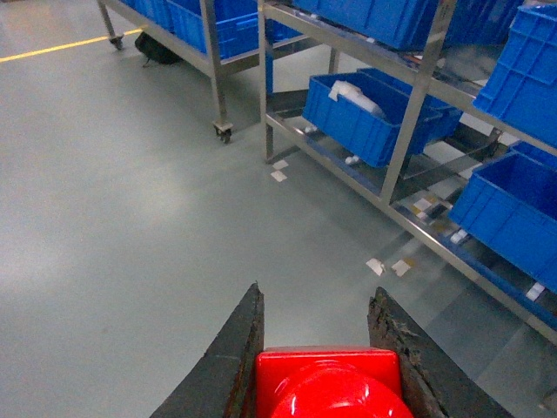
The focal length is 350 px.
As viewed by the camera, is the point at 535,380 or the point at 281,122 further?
the point at 281,122

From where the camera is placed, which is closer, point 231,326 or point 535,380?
point 231,326

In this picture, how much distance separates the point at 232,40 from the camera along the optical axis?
147.5 centimetres

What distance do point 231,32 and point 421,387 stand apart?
1.614 meters

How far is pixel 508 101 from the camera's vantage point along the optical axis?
1.946ft

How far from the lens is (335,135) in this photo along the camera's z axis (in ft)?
4.273

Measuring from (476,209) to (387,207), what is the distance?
0.248 metres

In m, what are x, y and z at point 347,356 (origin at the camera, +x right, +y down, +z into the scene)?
(0.015, 0.033, 0.081)

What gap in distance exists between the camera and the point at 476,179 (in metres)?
0.968

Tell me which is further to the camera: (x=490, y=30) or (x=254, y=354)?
(x=490, y=30)

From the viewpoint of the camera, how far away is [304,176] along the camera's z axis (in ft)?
5.122

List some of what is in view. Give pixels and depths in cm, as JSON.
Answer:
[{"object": "red block", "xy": [329, 384], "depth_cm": 7.0}]

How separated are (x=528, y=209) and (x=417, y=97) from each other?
410 mm

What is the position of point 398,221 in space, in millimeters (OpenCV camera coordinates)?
(355, 14, 1086)

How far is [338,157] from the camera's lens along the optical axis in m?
1.327

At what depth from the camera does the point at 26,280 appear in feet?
3.876

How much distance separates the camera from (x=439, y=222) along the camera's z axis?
1.423 meters

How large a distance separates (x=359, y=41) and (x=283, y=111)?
1.955ft
